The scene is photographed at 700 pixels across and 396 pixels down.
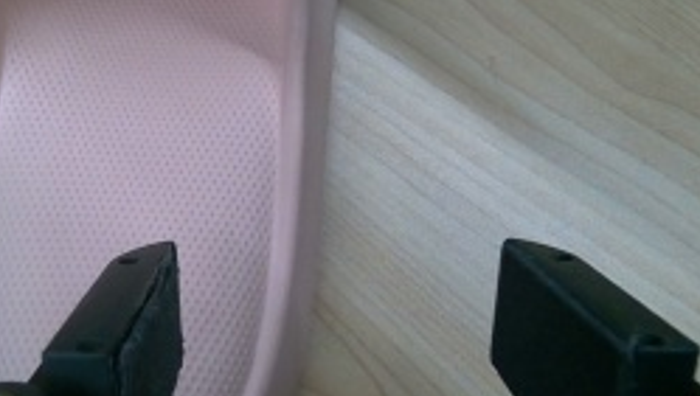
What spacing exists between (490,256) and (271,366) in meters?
0.073

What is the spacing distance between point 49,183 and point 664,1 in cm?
19.2

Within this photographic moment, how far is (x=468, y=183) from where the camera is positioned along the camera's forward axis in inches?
7.18

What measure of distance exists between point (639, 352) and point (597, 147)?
0.434 feet

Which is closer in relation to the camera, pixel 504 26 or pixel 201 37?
pixel 201 37

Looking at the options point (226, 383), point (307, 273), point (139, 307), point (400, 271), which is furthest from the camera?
point (400, 271)

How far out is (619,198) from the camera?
0.613 feet

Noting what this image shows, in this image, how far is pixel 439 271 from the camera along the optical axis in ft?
0.571

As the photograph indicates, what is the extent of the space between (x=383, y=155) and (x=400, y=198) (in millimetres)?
14

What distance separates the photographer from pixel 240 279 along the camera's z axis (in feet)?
0.455

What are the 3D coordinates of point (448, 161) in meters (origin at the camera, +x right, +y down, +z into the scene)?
(0.028, -0.010, 0.184)

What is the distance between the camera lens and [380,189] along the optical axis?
0.179m

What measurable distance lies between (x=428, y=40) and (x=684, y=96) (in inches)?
3.13

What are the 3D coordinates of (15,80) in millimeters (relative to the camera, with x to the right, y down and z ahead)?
(-82, -29, 144)

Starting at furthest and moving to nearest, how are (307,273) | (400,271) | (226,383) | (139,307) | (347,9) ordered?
(347,9)
(400,271)
(307,273)
(226,383)
(139,307)

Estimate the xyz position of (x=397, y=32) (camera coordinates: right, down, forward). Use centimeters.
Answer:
(1.4, -5.1, 19.4)

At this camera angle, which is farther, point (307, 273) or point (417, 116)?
point (417, 116)

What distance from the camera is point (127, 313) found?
0.074m

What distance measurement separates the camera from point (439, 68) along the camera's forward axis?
19.2cm

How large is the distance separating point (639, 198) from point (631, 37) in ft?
0.170

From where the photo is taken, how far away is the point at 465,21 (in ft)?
0.649

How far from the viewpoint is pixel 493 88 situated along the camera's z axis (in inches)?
7.57

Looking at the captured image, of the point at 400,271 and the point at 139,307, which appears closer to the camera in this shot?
the point at 139,307
